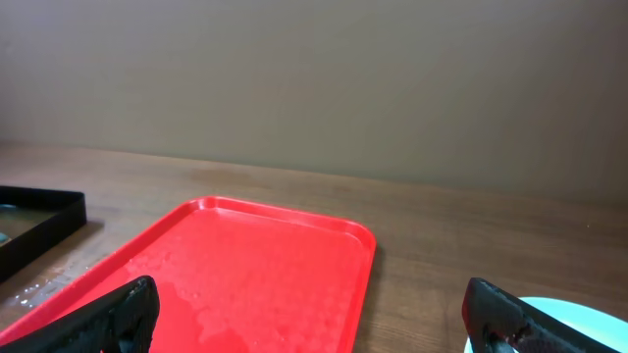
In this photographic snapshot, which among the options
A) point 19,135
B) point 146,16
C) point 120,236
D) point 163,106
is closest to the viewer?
point 120,236

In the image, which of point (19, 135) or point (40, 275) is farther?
point (19, 135)

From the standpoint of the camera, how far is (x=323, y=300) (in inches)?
13.25

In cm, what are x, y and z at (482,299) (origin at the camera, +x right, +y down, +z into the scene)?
(4.6, 3.4, 8.5)

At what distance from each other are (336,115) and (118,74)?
47.6 cm

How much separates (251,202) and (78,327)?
1.556ft

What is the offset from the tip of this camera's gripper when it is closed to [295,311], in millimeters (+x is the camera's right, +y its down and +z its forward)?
(-15, 104, 229)

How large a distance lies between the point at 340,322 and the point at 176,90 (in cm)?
56.6

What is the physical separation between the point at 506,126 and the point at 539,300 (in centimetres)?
33.3

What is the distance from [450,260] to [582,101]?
35.7cm

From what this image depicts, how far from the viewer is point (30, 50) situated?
698mm

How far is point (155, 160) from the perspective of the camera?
70.7cm

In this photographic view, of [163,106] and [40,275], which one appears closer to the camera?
[40,275]

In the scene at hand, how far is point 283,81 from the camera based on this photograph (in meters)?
0.603

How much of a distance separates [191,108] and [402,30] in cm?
43.9

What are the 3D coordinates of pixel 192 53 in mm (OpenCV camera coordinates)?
(-232, -239, 620)

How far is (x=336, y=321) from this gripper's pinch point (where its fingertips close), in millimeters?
245

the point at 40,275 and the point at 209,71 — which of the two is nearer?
the point at 40,275

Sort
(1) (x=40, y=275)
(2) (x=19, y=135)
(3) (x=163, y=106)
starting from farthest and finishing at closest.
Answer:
(2) (x=19, y=135)
(3) (x=163, y=106)
(1) (x=40, y=275)

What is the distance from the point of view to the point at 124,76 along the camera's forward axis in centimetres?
67.3

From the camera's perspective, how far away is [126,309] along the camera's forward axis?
0.079 meters

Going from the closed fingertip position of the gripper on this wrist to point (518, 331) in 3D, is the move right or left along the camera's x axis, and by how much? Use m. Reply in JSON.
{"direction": "right", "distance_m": 0.047}

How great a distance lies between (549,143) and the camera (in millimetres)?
538

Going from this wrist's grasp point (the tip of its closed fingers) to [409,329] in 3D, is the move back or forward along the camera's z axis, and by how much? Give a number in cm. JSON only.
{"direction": "forward", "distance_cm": 21.1}

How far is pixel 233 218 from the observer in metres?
0.482

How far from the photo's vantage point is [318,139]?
24.91 inches

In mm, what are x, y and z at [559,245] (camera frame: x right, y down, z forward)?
(338, 96, 428)
